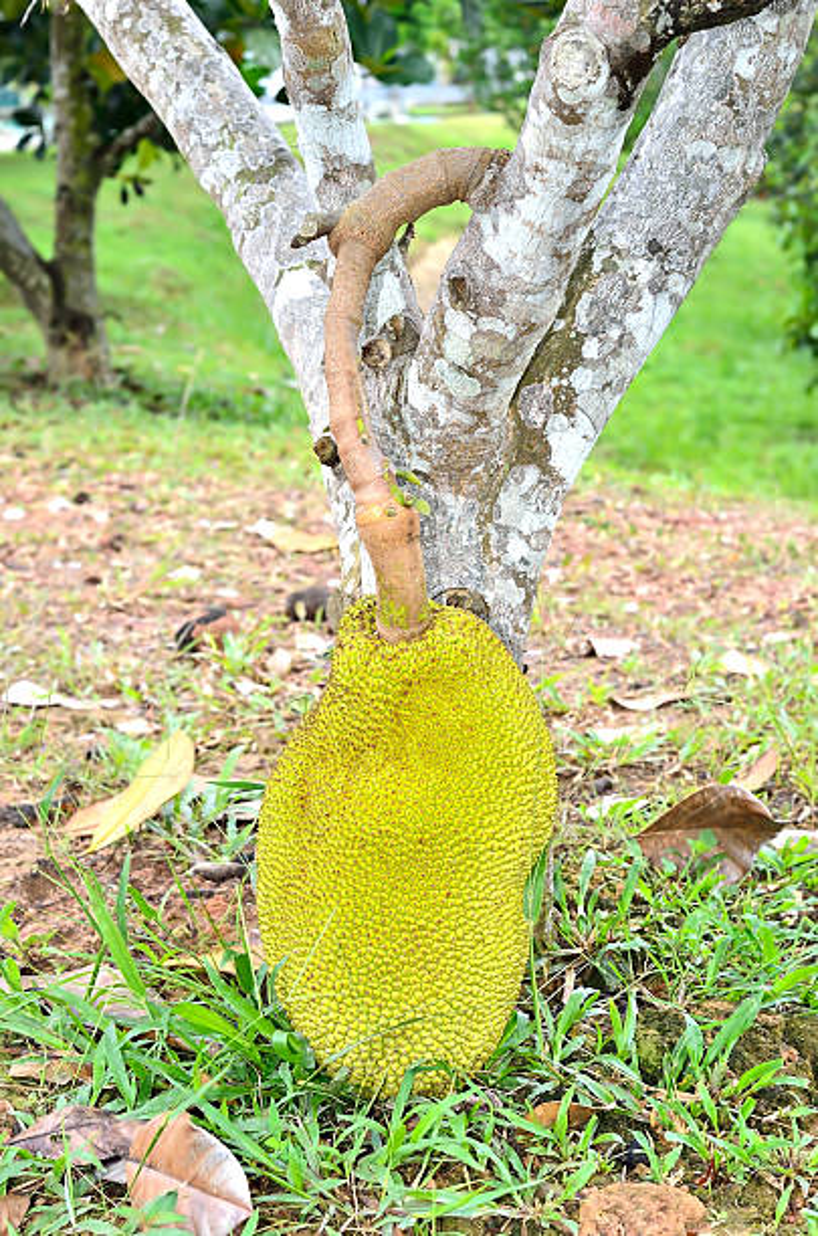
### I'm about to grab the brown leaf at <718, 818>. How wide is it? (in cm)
10.1 centimeters.

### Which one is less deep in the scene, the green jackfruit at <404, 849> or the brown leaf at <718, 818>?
The green jackfruit.

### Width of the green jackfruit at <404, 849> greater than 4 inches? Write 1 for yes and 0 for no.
1

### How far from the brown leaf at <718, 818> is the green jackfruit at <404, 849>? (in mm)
516 millimeters.

